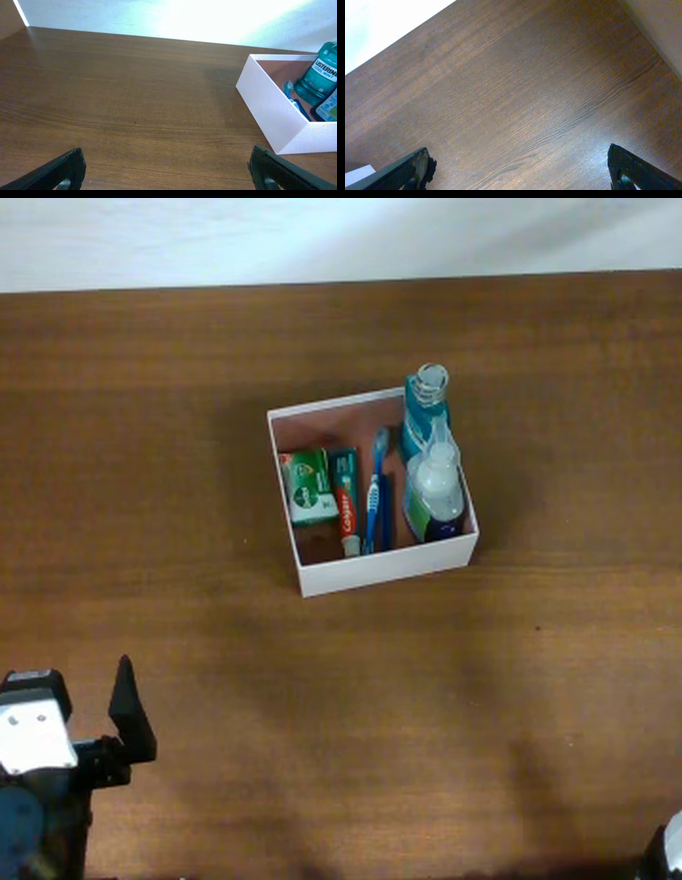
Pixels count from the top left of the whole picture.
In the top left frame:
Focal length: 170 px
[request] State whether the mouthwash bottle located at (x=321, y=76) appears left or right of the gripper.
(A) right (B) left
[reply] (A) right
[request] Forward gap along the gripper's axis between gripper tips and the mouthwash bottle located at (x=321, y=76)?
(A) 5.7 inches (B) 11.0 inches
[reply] (B) 11.0 inches
